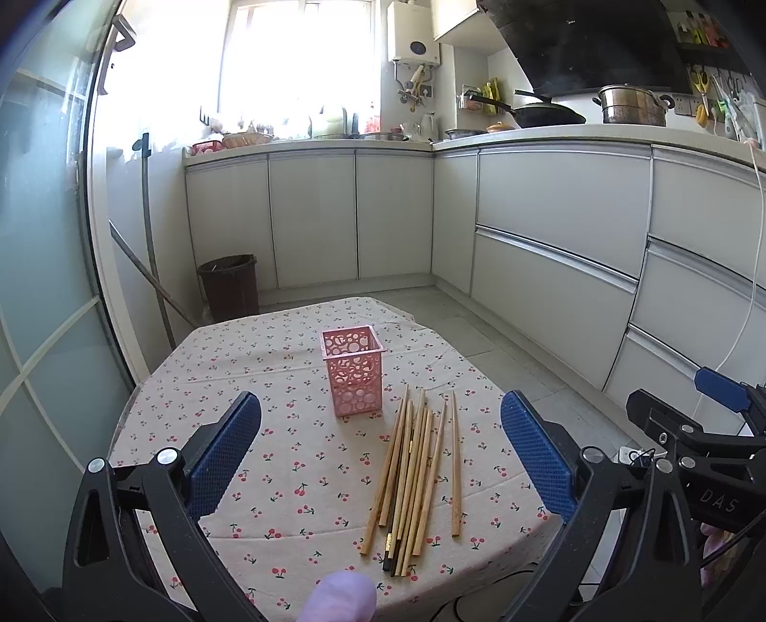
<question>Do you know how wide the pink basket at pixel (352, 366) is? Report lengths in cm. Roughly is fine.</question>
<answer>roughly 7 cm</answer>
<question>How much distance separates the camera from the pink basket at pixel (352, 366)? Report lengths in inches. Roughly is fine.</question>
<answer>roughly 14 in</answer>
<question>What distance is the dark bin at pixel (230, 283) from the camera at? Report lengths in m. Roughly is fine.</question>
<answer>roughly 1.02 m</answer>
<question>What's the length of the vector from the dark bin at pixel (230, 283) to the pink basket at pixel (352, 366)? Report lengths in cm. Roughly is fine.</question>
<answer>roughly 87 cm</answer>
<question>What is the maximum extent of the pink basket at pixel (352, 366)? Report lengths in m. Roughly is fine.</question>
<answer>roughly 0.12 m</answer>
